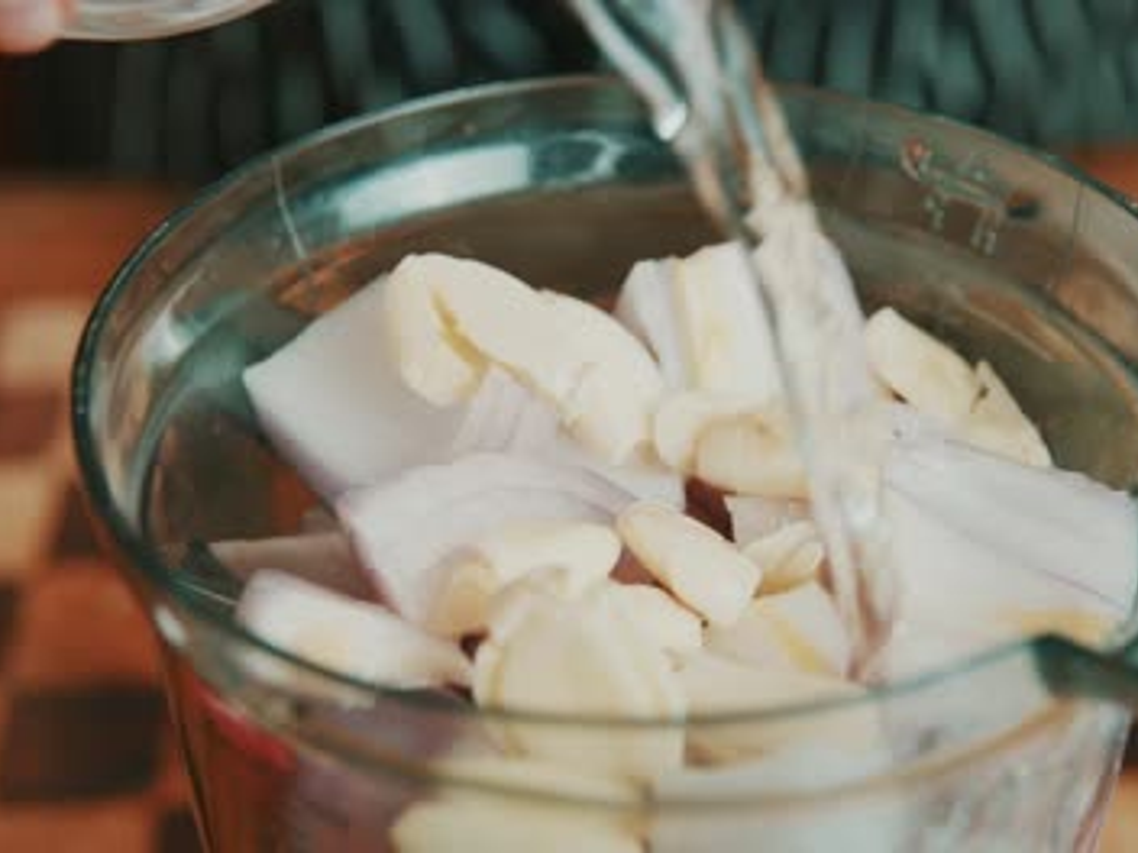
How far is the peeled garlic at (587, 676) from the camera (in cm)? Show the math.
Opposite edges: (474, 688), (682, 689)
Actual size ~ 2.9 cm
Apparent size = sqrt((682 - 474)**2 + (689 - 688)**2) = 208 px
Focal length ~ 3110 px
Depth = focal length * actual size / apparent size = 3110 * 2.9 / 208 = 43.4 cm
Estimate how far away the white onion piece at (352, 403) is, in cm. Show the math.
Opposite edges: (309, 324), (397, 475)
Actual size ~ 2.8 cm
Apparent size = sqrt((397 - 309)**2 + (475 - 324)**2) = 175 px
Depth = focal length * actual size / apparent size = 3110 * 2.8 / 175 = 49.8 cm
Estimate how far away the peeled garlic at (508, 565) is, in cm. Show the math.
Opposite edges: (425, 623), (620, 538)
Actual size ~ 3.1 cm
Apparent size = sqrt((620 - 425)**2 + (623 - 538)**2) = 213 px
Depth = focal length * actual size / apparent size = 3110 * 3.1 / 213 = 45.3 cm
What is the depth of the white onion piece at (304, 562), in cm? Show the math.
Opposite edges: (207, 548), (364, 568)
Actual size ~ 2.5 cm
Apparent size = sqrt((364 - 207)**2 + (568 - 548)**2) = 158 px
Depth = focal length * actual size / apparent size = 3110 * 2.5 / 158 = 49.2 cm
